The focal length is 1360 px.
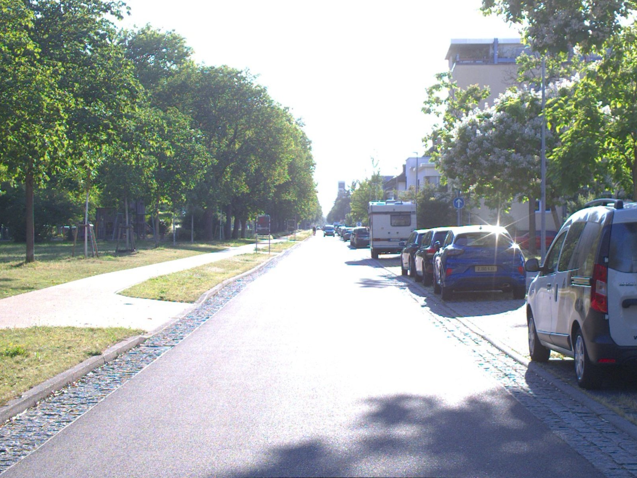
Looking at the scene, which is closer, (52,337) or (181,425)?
(181,425)

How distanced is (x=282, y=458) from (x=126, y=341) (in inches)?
374

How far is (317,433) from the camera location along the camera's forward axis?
10064 millimetres

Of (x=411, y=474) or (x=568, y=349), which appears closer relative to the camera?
(x=411, y=474)

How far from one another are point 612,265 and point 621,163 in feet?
93.8

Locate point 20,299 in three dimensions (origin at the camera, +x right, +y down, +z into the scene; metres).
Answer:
(-5.63, 1.14, 25.88)

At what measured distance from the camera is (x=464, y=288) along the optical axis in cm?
2808

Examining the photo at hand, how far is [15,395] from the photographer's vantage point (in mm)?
12026

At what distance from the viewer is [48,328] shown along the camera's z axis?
1959 cm

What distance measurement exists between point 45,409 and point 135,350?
559 centimetres

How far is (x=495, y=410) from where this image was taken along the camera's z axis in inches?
459

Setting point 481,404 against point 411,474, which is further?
point 481,404

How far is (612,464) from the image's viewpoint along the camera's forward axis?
9052 mm

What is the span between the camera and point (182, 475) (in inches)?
330

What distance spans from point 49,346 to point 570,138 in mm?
31663

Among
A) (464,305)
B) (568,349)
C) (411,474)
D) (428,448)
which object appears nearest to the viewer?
(411,474)

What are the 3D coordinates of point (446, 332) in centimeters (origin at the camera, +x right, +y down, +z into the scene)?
(195, 141, 2073)

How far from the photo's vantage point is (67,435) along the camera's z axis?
10466 millimetres

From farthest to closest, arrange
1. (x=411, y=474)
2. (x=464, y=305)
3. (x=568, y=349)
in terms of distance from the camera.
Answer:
1. (x=464, y=305)
2. (x=568, y=349)
3. (x=411, y=474)

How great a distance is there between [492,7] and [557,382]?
1984cm

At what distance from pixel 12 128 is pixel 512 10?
11.4 meters

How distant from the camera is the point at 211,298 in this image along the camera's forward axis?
28920 millimetres

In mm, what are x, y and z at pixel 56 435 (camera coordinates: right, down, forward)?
(-1987, 1481, 10378)
